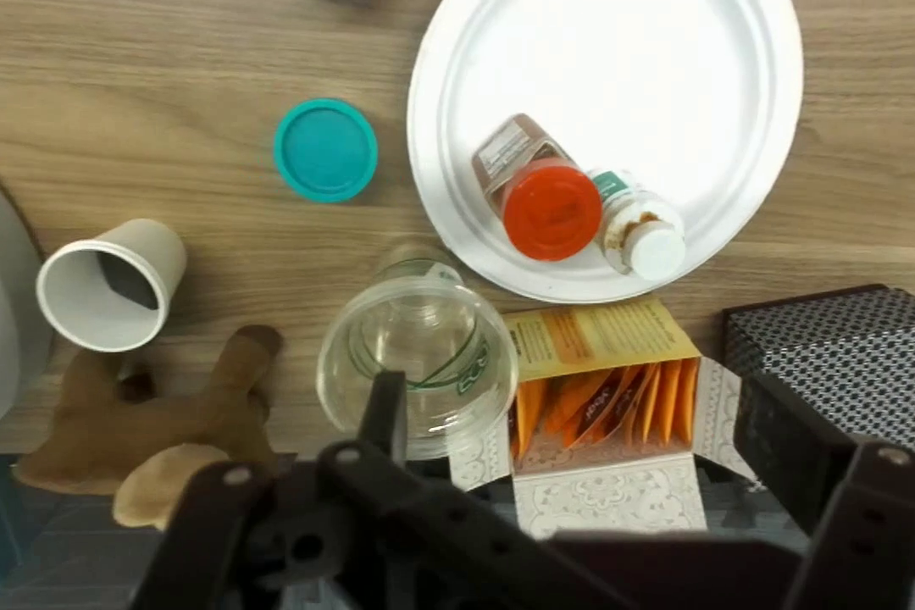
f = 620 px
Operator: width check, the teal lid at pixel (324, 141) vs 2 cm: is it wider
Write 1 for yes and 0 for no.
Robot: 1
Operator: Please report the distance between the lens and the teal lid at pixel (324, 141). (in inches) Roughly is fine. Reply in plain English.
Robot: The distance between the lens and the teal lid at pixel (324, 141) is 12 in.
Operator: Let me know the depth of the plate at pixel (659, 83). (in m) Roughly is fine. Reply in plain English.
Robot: Looking through the camera, the plate at pixel (659, 83) is about 0.35 m away.
